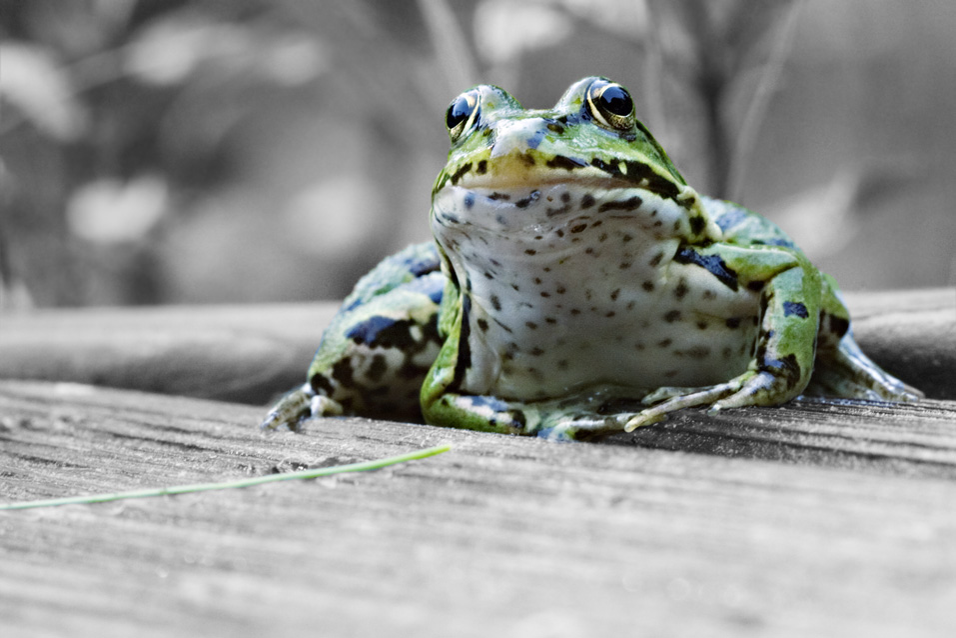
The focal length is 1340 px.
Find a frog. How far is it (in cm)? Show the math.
Pixel: (580, 291)
Opposite edges: (356, 291), (840, 296)
Span in the image = sqrt((840 - 356)**2 + (296 - 291)**2) = 484 px
Real span ~ 5.2 cm
Depth = focal length * real span / span in the image = 1340 * 5.2 / 484 = 14.4 cm
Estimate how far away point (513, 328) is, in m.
0.146
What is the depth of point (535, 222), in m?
0.130
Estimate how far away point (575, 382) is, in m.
0.148
